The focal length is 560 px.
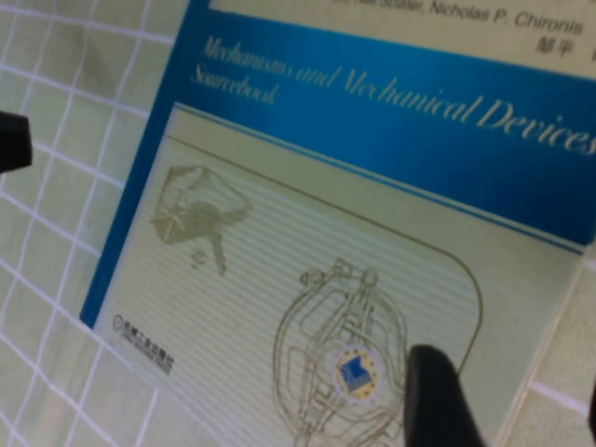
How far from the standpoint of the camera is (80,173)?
31.6 cm

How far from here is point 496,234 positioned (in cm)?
18.0

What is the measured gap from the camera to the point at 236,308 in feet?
0.77

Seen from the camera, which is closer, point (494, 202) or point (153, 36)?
point (494, 202)

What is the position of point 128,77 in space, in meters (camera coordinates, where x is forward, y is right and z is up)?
(0.302, -0.089, 0.084)

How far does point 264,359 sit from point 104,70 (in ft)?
0.63

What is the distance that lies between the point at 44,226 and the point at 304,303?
0.19m

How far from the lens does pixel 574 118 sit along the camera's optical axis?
17.0cm

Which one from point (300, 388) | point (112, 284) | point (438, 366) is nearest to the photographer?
point (438, 366)

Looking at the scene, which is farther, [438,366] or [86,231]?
[86,231]

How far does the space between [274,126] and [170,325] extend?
0.333 ft

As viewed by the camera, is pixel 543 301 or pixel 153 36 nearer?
pixel 543 301

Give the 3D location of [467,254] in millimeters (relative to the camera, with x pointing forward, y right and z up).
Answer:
(185, 56, -6)

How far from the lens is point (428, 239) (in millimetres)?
193

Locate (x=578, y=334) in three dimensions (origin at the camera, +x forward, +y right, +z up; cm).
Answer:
(16.6, 8.2, -2.9)

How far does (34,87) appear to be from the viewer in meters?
0.36

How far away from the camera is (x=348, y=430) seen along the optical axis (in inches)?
7.73

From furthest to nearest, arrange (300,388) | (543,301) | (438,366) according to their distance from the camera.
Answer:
(300,388)
(543,301)
(438,366)

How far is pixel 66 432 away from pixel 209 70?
197mm

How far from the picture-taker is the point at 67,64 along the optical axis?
0.34m

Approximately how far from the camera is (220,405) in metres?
0.24

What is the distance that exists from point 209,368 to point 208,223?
0.06m
